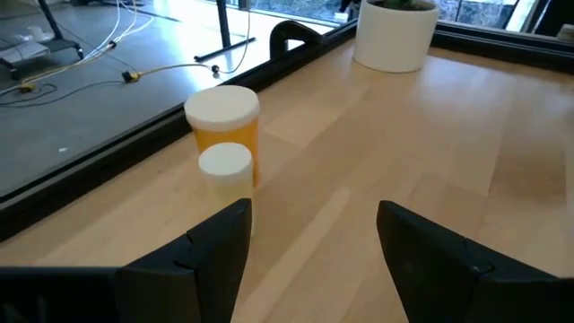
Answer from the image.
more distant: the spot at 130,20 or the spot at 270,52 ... the spot at 130,20
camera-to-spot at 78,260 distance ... 170 mm
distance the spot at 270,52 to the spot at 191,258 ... 420 mm
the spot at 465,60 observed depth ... 421 mm
